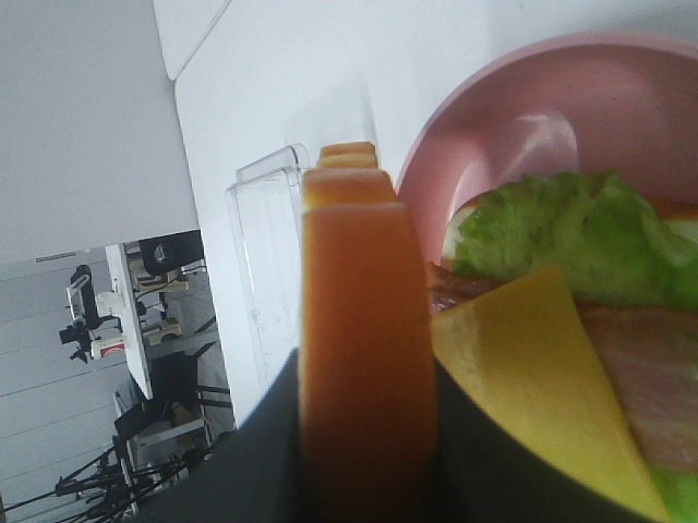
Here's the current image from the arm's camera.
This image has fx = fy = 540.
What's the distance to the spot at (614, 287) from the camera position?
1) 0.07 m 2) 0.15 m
2)
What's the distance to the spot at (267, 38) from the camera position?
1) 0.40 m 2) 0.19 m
1)
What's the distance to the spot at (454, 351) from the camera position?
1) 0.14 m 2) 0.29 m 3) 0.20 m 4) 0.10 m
3)
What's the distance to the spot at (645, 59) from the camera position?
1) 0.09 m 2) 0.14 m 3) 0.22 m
2)
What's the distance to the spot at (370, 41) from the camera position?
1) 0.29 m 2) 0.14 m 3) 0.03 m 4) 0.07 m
1)
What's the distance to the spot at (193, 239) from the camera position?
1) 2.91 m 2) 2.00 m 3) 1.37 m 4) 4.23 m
3)
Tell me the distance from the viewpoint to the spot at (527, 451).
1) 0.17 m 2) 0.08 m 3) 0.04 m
2)
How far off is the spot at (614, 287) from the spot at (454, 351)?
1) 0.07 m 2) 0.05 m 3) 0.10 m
1)
